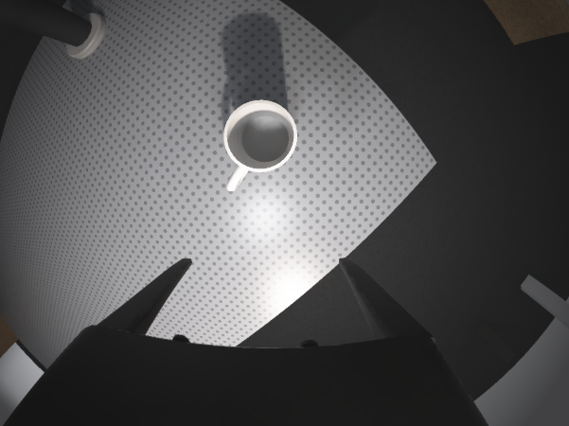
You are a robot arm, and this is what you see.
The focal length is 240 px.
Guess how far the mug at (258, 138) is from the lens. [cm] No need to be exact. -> 30
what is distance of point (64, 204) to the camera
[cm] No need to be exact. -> 32
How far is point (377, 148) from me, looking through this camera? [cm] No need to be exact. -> 31
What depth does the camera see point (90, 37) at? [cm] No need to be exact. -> 22
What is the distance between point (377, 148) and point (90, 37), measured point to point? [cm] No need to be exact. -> 51
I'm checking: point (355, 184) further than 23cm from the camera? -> Yes.
